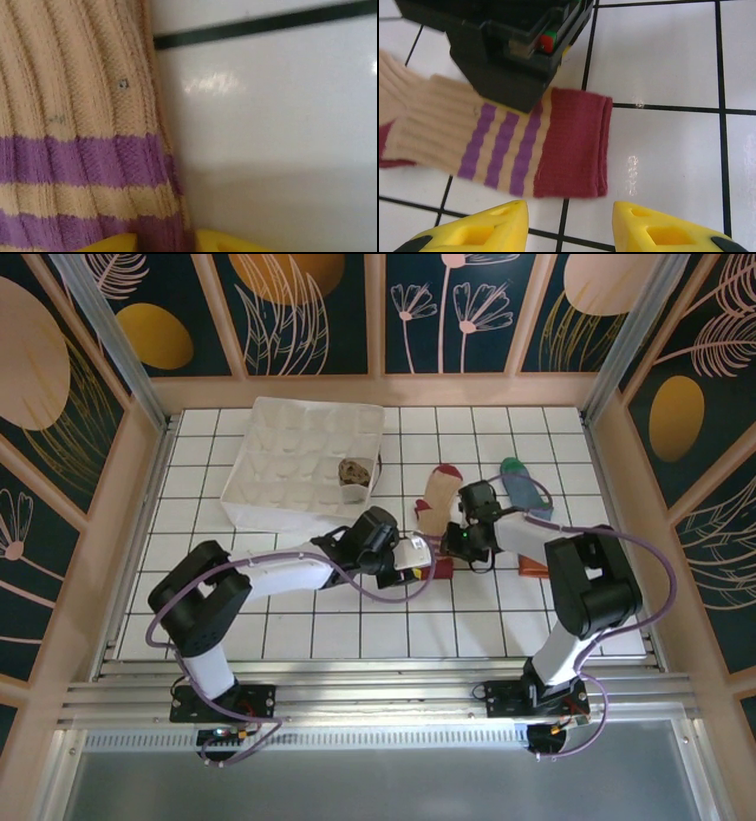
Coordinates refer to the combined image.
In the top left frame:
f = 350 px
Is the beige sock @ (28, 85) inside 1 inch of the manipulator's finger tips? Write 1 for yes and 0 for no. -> 0
